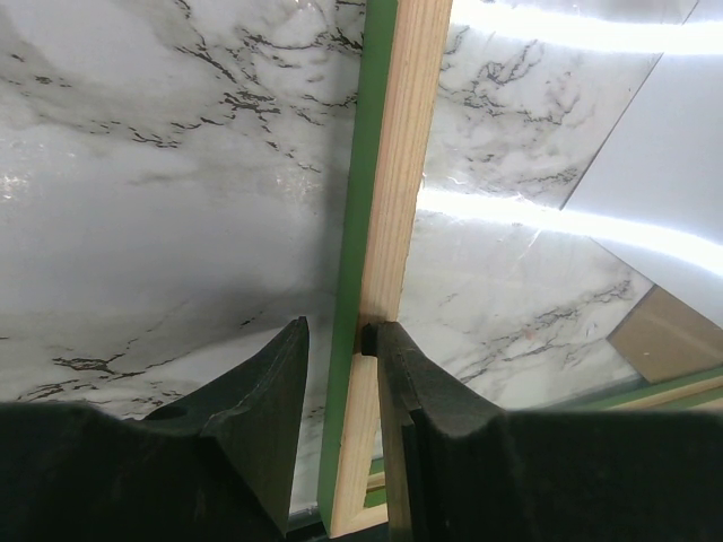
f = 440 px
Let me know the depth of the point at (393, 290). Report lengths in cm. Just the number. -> 15
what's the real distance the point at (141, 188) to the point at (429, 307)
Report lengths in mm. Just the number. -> 115
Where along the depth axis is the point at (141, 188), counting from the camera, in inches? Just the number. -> 5
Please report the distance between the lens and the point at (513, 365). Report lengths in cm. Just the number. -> 23
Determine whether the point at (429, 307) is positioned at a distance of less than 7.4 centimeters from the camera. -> no
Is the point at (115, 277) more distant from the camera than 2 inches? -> yes
